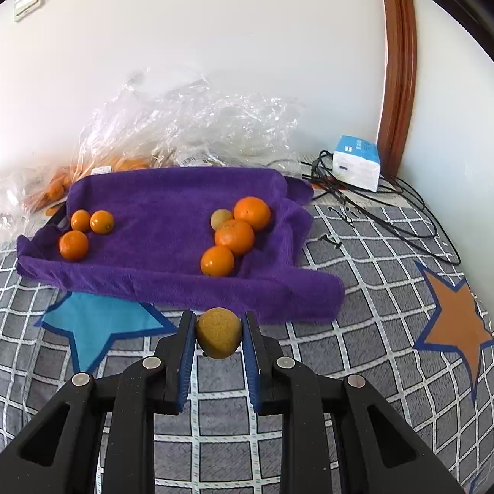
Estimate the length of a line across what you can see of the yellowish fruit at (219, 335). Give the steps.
Actual span ≈ 2.5 cm
Edges: (219, 307), (219, 359)
Apparent span = 359 − 307 = 52 px
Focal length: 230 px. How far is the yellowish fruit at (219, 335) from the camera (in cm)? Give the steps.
Distance from the camera = focal length × actual span / apparent span = 230 × 2.5 / 52 = 11.1 cm
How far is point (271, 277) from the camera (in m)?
0.190
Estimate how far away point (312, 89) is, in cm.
36.4
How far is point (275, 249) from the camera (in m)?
0.231
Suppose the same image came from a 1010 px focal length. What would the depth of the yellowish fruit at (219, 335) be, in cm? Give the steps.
Distance from the camera = focal length × actual span / apparent span = 1010 × 2.5 / 52 = 48.6 cm
